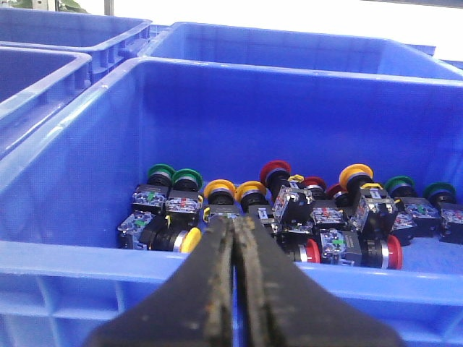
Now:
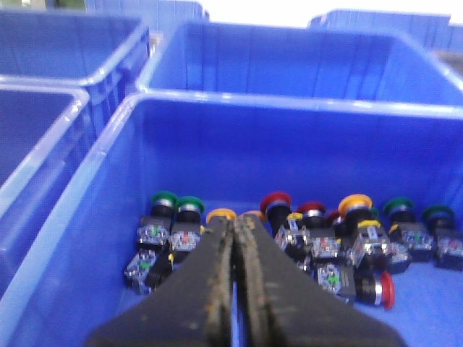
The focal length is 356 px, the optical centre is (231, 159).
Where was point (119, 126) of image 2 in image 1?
[121, 75]
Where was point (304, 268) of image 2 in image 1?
[306, 232]
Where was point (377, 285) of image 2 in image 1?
[384, 248]
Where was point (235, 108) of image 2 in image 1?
[236, 73]
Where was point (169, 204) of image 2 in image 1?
[166, 175]
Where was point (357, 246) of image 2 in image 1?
[360, 209]
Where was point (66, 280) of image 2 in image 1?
[60, 189]
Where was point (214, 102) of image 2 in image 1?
[215, 66]
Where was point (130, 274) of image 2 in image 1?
[124, 230]
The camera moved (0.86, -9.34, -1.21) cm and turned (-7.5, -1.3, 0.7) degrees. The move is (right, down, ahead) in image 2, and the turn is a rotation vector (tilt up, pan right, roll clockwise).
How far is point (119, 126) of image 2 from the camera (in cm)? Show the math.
Match in image 1: (121, 75)
Lens distortion: small
Corrected for the turn = (121, 75) rotated by (7.5, 1.3, -0.7) degrees = (124, 26)
Disparity in y = 26 - 126 = -100 px
Pixels from centre = 26 - 159 = -133 px
Depth = (focal length * move down - pixels from centre * move ahead) / disparity = (356 * (-9.34) - (-133) * (-1.21)) / (-100) = (-3325.04 - 160.93) / (-100) = -3485.97 / (-100) = 34.9 cm
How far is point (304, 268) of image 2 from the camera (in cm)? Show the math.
Match in image 1: (306, 232)
Lens distortion: small
Corrected for the turn = (306, 232) rotated by (7.5, 1.3, -0.7) degrees = (314, 184)
Disparity in y = 184 - 268 = -84 px
Pixels from centre = 184 - 159 = 25 px
Depth = (focal length * move down - pixels from centre * move ahead) / disparity = (356 * (-9.34) - 25 * (-1.21)) / (-84) = (-3325.04 - (-30.25)) / (-84) = -3294.79 / (-84) = 39.2 cm
